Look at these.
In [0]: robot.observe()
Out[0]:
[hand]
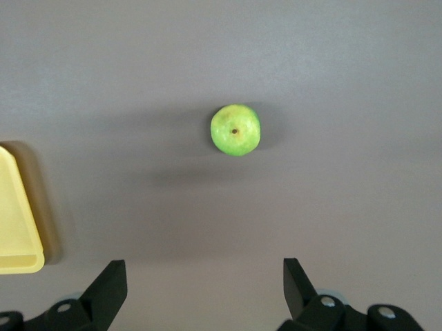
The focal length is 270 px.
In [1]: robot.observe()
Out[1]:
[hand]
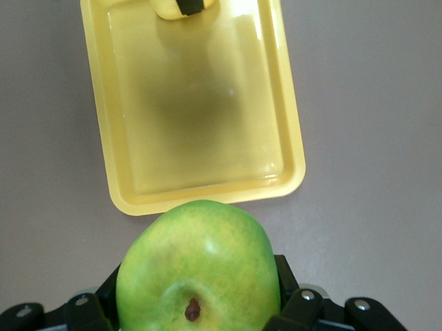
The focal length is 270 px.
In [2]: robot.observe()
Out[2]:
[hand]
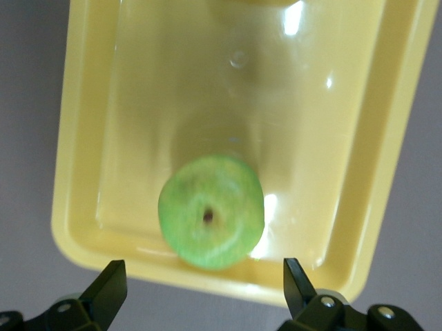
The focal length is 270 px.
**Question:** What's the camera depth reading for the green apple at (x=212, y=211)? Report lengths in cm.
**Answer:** Depth: 17.1cm.

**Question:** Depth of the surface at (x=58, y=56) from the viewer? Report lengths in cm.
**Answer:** It's about 23.6cm away.

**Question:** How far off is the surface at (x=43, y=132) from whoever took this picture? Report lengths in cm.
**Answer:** Maybe 24.6cm.

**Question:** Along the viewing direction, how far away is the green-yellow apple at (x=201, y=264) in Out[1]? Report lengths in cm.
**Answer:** 11.2cm.

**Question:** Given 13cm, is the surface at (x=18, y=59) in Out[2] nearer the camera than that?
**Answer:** Nope

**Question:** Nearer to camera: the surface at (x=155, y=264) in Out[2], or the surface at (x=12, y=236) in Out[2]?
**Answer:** That's the surface at (x=155, y=264) in Out[2].

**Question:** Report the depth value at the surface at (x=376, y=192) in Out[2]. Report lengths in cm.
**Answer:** I'd say 20.4cm.

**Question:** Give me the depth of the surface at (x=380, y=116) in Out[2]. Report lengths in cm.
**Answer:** Maybe 20.4cm.

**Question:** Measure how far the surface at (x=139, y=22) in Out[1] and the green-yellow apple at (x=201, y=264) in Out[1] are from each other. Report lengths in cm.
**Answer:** Roughly 38.3cm.

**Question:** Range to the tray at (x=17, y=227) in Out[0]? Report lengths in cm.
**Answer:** Maybe 53.1cm.

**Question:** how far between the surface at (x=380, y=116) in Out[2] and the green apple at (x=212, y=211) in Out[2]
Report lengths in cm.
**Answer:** Around 14.9cm.

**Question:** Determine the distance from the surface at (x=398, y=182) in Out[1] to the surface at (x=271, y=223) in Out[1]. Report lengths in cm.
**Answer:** Best guess: 17.7cm.

